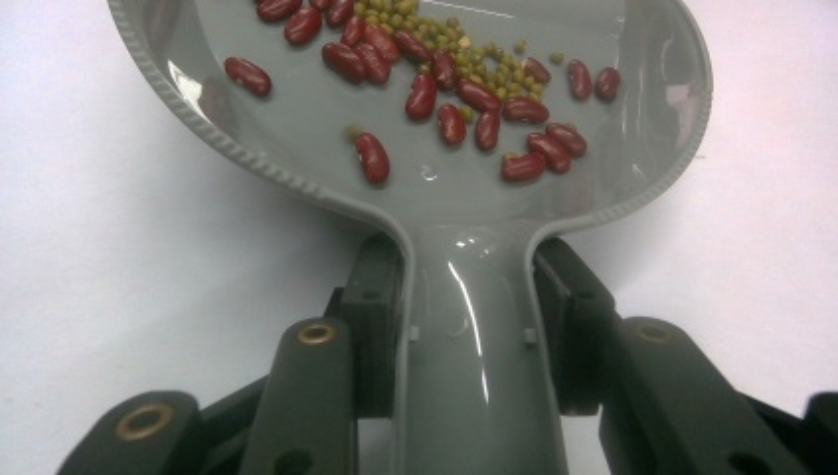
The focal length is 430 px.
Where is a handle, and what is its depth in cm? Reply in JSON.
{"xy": [475, 400], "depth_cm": 7.4}
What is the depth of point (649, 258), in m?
0.151
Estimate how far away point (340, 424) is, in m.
0.052
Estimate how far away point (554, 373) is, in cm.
7.6
